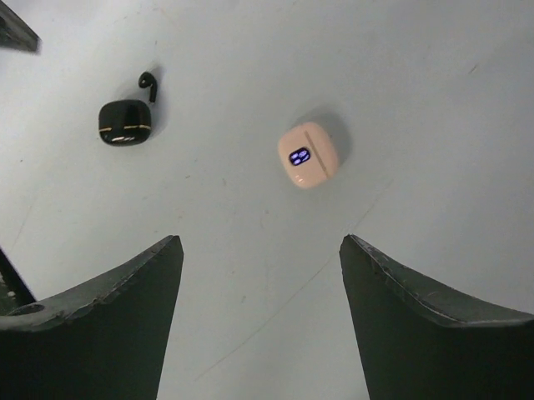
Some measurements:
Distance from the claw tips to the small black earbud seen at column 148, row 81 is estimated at 27 cm.
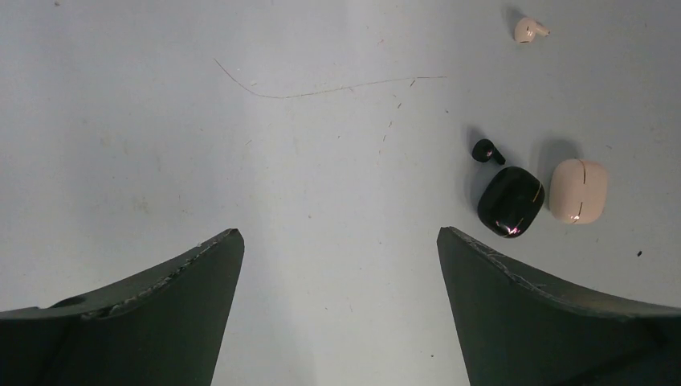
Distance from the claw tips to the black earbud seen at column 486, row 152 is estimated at 17 cm.
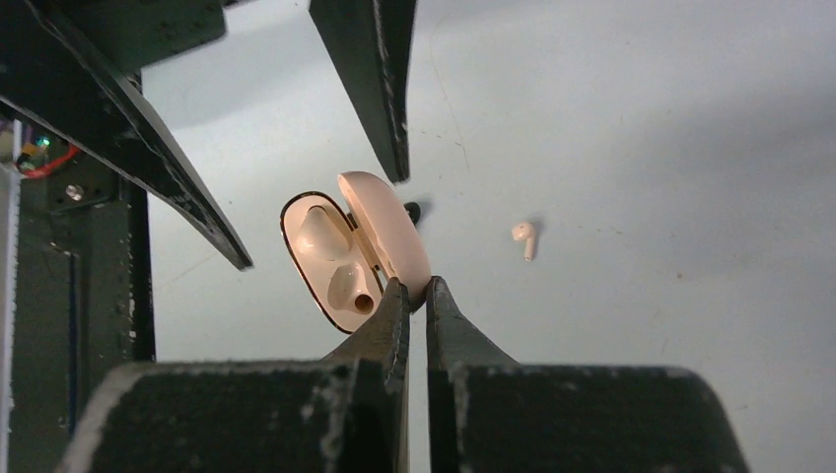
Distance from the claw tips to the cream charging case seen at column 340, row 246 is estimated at 3 cm.
